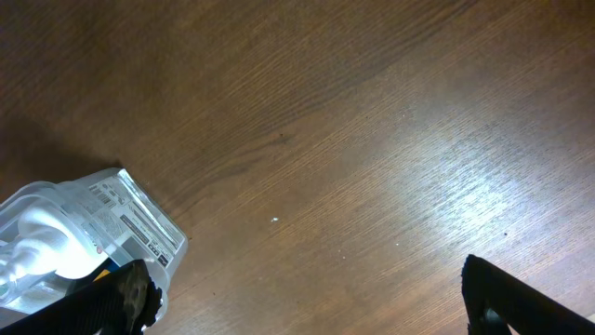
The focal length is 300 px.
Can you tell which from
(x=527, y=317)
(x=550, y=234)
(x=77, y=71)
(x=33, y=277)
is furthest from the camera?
(x=550, y=234)

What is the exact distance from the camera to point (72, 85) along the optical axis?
27.7cm

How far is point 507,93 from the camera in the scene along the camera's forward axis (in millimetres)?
287

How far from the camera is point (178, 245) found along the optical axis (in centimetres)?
30.3

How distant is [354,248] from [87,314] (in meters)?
0.287

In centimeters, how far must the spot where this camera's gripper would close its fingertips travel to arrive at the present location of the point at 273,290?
26.6

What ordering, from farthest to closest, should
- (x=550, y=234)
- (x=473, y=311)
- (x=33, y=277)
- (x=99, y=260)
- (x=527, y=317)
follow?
(x=550, y=234), (x=99, y=260), (x=33, y=277), (x=473, y=311), (x=527, y=317)

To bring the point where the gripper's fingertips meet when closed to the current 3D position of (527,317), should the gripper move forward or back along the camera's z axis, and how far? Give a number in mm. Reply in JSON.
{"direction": "back", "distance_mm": 28}

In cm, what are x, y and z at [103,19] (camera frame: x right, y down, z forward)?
(-16.9, -13.0, 26.4)

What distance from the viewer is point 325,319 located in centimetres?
34.9

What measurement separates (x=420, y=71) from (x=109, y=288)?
0.948 ft

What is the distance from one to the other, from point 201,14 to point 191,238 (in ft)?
0.720

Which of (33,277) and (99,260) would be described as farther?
(99,260)

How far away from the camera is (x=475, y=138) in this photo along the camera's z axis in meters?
0.298

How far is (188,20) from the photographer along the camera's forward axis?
0.265 metres

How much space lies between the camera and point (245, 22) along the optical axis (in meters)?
0.267

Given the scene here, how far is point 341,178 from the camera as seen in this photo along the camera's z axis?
12.02 inches

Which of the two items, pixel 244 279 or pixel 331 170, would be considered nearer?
pixel 331 170

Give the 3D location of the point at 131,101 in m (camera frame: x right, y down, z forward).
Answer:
(-0.154, -0.061, 0.282)

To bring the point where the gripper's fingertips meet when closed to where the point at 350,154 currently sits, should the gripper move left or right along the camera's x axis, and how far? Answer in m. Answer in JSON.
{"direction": "right", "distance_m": 0.056}

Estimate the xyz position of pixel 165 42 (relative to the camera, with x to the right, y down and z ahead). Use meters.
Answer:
(-0.117, -0.111, 0.270)

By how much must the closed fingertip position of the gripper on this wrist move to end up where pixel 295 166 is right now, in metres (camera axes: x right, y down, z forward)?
(0.001, -0.035, 0.207)

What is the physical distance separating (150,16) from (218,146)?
129 millimetres

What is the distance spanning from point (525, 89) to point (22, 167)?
0.497 m

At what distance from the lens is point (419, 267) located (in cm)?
33.4

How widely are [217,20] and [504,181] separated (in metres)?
0.324
